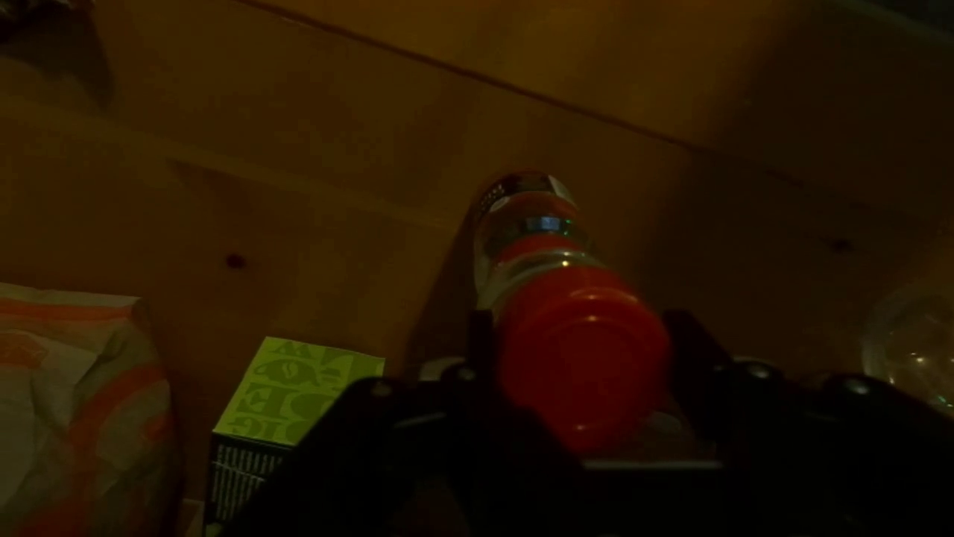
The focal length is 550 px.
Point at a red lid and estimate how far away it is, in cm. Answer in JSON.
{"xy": [584, 340], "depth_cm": 14.9}
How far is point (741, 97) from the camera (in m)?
0.267
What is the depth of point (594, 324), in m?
0.148
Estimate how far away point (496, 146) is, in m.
0.271
